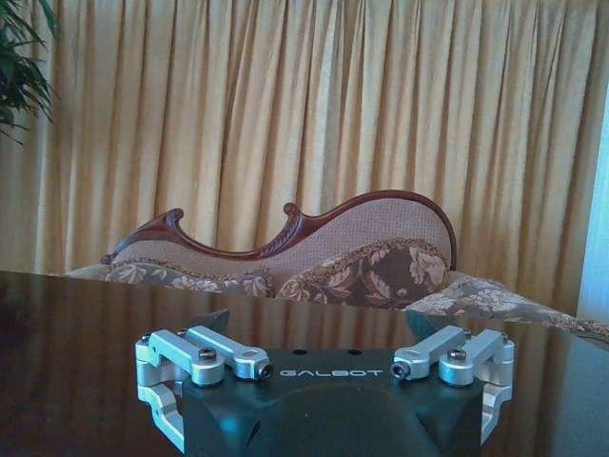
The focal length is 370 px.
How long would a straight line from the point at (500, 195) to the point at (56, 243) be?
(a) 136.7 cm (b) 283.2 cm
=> b
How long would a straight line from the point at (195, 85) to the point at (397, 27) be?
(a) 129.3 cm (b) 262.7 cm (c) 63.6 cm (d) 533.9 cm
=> a
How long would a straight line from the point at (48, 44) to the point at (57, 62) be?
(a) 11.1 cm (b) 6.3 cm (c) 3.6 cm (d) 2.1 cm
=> a
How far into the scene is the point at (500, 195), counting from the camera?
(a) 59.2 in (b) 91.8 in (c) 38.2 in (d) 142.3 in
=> b
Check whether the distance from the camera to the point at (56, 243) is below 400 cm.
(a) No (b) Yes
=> b
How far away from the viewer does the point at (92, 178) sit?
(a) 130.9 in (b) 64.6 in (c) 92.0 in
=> c
